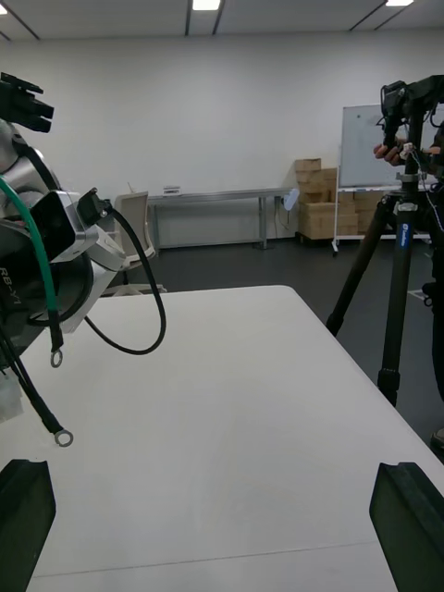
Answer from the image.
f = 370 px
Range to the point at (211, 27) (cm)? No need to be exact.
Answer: roughly 427 cm
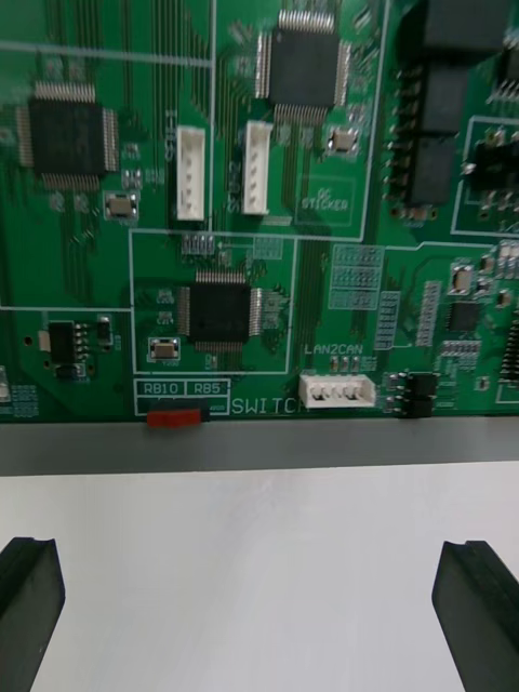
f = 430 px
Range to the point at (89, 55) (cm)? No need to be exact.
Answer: roughly 6 cm
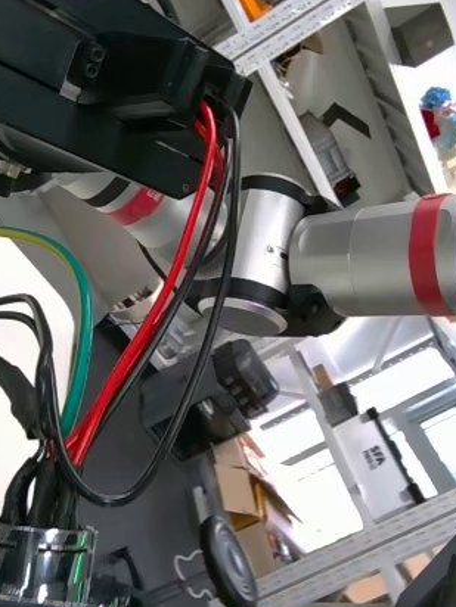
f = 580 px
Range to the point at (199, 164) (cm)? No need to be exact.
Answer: roughly 26 cm
